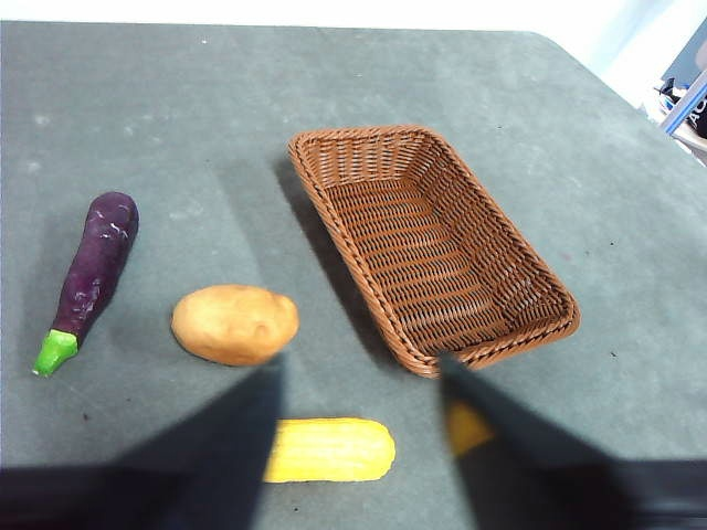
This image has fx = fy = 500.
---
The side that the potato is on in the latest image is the left.
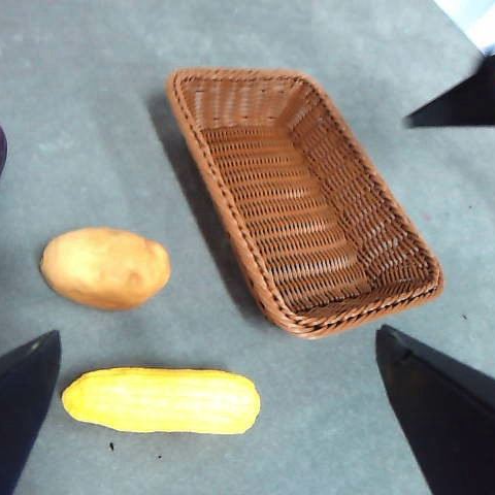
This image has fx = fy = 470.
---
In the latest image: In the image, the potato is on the left.
